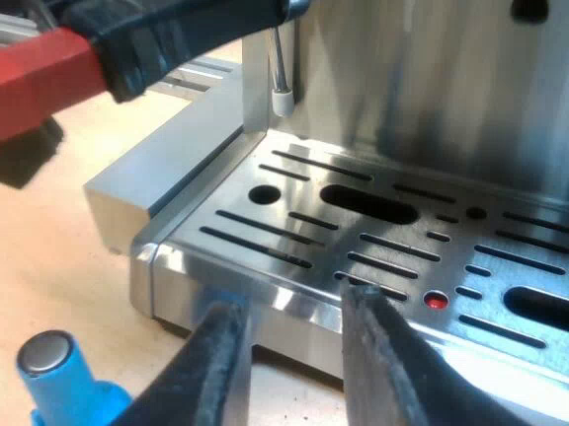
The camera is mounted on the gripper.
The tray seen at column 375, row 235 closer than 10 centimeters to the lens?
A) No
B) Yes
A)

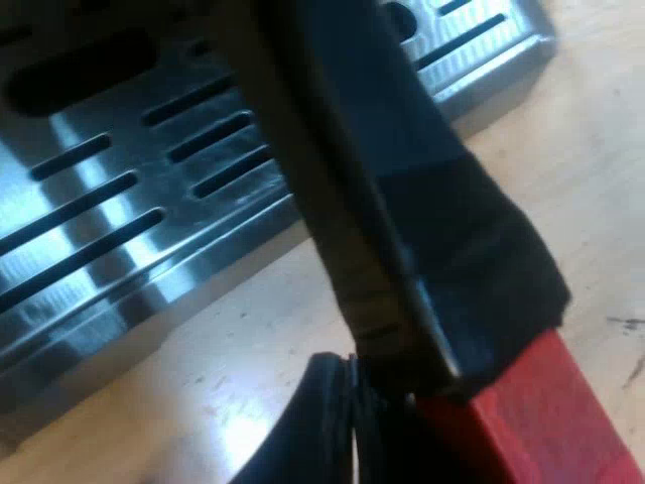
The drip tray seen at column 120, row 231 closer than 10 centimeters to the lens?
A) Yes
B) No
B)

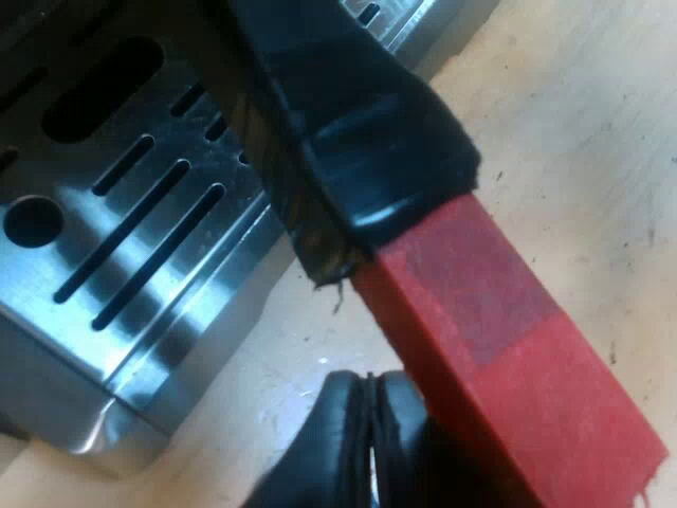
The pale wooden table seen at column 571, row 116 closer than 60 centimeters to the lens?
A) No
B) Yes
B)

